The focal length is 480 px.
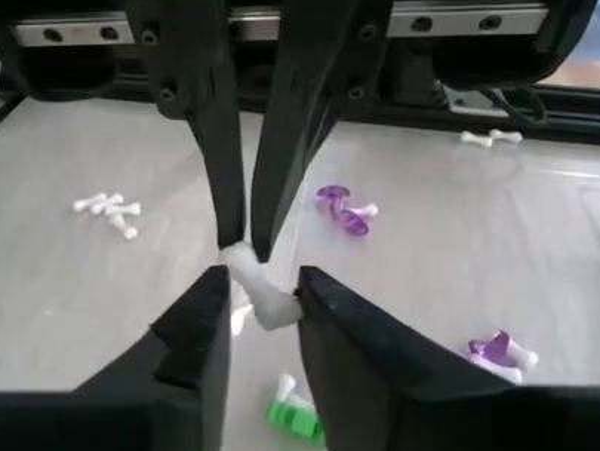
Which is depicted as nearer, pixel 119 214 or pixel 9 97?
pixel 119 214

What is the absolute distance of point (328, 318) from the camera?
0.279 feet

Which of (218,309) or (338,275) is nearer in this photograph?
(218,309)

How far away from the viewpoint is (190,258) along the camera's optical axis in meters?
0.306

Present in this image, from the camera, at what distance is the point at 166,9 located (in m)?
0.127

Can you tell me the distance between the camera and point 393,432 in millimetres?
66

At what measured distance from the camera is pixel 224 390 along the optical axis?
0.091 meters

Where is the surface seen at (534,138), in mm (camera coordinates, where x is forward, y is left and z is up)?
(444, -198, 75)

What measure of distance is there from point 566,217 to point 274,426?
0.864 ft

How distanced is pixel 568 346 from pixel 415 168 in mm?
167

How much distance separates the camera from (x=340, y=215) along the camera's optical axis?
0.345 m

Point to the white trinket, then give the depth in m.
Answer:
(237,260), 0.111 m

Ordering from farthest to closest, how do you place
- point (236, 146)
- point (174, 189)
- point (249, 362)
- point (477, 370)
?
point (174, 189)
point (249, 362)
point (236, 146)
point (477, 370)

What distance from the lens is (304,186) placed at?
0.371m

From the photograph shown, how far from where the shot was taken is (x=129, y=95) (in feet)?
1.462

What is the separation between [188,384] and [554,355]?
27.3 centimetres

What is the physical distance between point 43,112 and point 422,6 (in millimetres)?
391

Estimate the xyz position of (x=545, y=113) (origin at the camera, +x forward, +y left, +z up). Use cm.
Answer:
(45.2, -21.2, 9.8)
